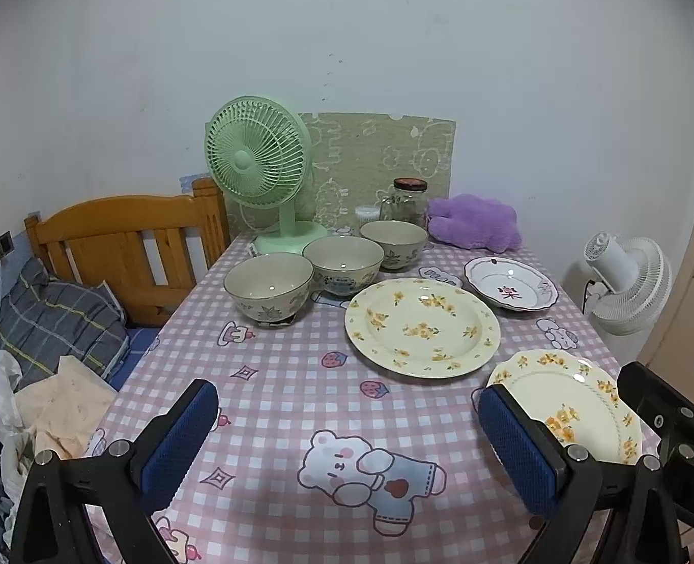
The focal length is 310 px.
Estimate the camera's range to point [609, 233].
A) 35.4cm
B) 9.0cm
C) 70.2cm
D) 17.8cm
C)
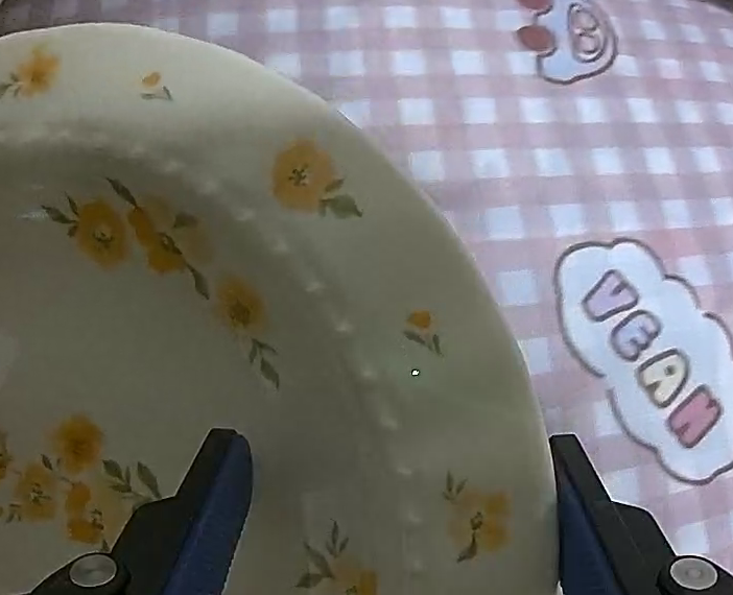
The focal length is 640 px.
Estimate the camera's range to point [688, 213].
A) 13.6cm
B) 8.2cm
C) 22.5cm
C)
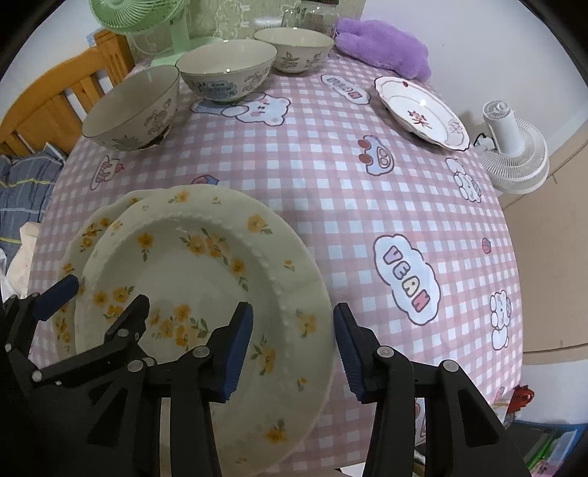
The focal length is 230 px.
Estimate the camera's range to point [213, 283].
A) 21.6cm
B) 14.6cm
B)
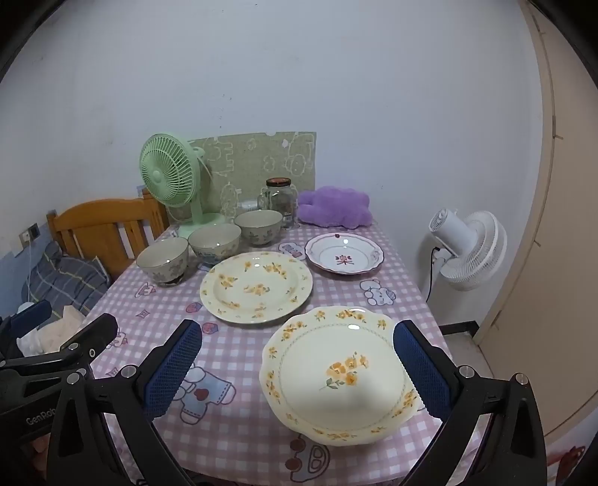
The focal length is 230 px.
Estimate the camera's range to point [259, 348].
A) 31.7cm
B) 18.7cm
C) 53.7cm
A)
